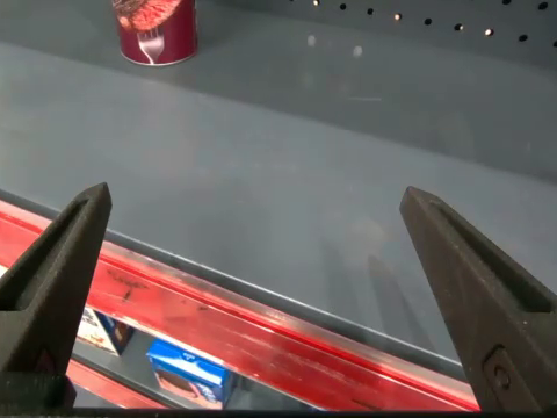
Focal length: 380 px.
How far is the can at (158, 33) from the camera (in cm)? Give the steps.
True size ≈ 5.8 cm
Endpoints: (118, 33), (196, 33)
Apparent size = 196 − 118 = 78 px
Depth = focal length × true size / apparent size = 380 × 5.8 / 78 = 28.3 cm
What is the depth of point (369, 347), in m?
0.155
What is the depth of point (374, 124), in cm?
24.9
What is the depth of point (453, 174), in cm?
22.1
